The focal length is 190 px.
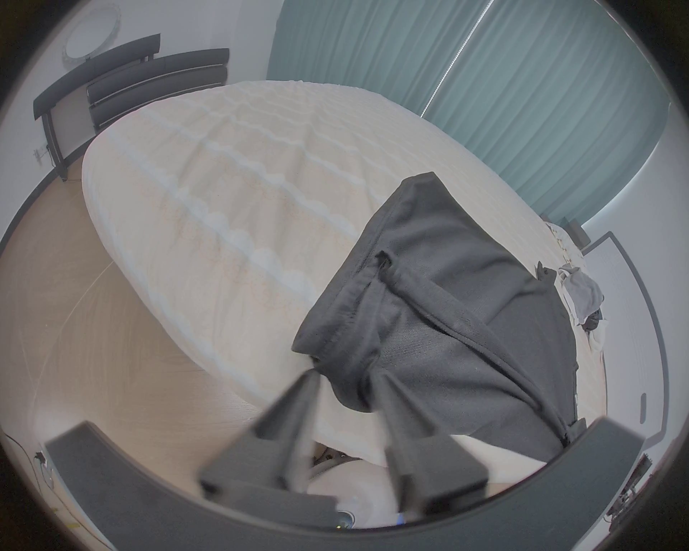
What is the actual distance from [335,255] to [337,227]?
3.2cm

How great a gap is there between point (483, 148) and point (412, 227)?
163.8cm

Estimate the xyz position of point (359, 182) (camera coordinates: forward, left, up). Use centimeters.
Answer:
(21.6, -1.9, 11.5)

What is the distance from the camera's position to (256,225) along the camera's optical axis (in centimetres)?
13.9

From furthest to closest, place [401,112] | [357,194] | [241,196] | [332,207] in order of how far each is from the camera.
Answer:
1. [401,112]
2. [357,194]
3. [332,207]
4. [241,196]

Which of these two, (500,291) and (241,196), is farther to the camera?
(500,291)

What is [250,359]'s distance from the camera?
0.10m

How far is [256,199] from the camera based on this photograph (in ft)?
0.50

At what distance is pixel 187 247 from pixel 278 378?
112mm

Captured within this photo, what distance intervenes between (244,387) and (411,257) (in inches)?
6.85

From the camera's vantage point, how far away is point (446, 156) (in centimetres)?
46.2

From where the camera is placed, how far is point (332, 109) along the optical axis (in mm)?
368

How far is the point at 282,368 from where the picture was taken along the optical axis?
104mm

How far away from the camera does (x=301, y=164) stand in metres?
0.20

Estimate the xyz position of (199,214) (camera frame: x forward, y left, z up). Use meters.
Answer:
(0.125, 0.118, 0.050)

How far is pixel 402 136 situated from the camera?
40.8cm

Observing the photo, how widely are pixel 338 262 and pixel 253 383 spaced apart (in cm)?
10.8

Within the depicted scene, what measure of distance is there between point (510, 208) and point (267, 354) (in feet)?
2.59

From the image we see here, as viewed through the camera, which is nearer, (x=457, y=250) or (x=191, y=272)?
(x=191, y=272)

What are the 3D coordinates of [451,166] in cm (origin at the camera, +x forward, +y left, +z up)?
(42.0, -29.5, 29.7)

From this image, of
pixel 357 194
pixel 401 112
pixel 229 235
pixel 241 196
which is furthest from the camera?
pixel 401 112

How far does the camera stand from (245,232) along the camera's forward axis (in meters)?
0.13

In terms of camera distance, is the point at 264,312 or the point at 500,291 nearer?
the point at 264,312
